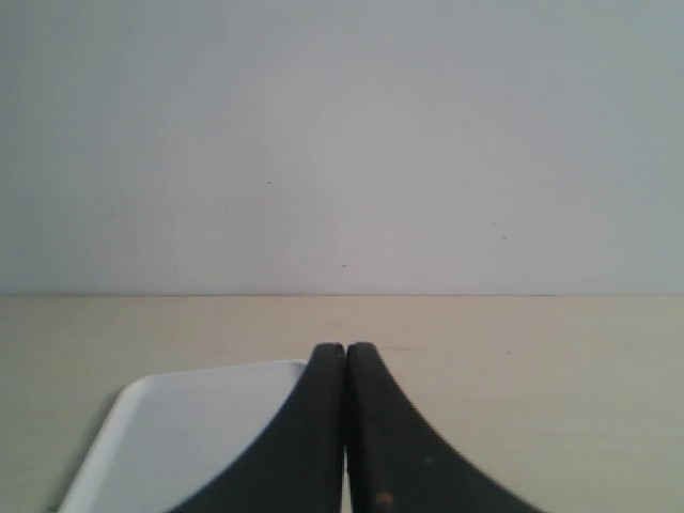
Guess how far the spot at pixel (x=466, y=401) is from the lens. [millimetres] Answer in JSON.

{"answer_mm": 504}

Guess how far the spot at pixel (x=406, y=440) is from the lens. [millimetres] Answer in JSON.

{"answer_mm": 78}

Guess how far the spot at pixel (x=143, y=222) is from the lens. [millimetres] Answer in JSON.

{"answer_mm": 734}

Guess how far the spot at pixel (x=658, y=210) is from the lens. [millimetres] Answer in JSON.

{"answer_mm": 651}

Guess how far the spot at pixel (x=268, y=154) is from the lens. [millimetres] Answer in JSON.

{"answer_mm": 675}

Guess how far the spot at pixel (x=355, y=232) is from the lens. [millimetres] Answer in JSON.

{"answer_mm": 706}

